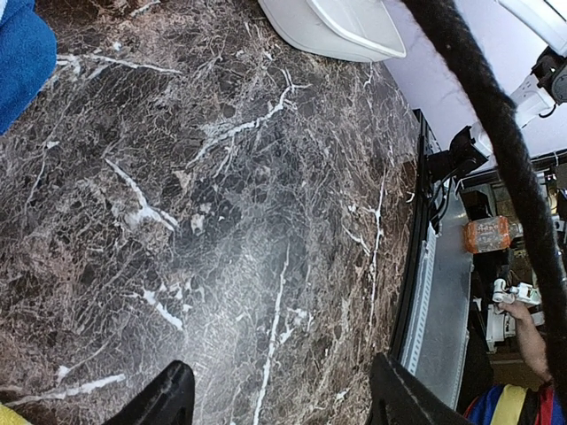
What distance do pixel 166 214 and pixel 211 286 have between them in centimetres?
6.3

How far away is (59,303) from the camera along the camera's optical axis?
14.5 cm

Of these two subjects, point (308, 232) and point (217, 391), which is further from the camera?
point (308, 232)

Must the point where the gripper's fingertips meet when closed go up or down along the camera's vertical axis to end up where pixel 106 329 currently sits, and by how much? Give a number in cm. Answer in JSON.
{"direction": "down", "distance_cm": 1.9}

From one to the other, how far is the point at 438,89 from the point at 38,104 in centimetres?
84.7

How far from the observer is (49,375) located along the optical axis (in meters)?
0.127

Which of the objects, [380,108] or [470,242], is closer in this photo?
[380,108]

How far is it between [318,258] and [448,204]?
23.04 inches

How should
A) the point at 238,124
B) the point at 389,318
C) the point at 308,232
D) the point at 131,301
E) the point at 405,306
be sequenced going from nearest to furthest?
the point at 131,301
the point at 238,124
the point at 308,232
the point at 389,318
the point at 405,306

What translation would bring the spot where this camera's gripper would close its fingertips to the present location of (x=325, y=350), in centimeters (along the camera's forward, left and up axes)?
(20.4, -5.0, -9.0)

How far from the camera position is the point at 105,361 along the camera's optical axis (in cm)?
15.5

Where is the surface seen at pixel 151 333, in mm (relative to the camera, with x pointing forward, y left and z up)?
(182, 84, -80)

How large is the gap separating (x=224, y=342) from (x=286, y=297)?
0.077 m

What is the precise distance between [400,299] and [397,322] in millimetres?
38

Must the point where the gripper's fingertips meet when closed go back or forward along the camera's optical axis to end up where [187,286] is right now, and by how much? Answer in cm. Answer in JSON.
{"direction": "forward", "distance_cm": 11.6}

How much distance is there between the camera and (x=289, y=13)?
31.1 centimetres

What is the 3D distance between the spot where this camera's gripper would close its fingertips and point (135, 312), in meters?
0.127

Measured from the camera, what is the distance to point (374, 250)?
40.1 cm

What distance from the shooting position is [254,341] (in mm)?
239

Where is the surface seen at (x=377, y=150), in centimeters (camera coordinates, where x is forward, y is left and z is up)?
(47.3, -16.7, 10.4)

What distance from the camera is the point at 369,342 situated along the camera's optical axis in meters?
0.357

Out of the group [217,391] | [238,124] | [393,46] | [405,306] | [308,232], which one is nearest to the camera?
[217,391]

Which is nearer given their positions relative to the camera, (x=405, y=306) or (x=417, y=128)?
(x=405, y=306)

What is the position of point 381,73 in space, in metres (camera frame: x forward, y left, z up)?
(0.588, -0.229, 0.306)

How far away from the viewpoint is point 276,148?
0.993ft

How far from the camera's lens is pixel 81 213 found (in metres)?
0.165

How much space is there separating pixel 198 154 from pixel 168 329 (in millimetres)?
136
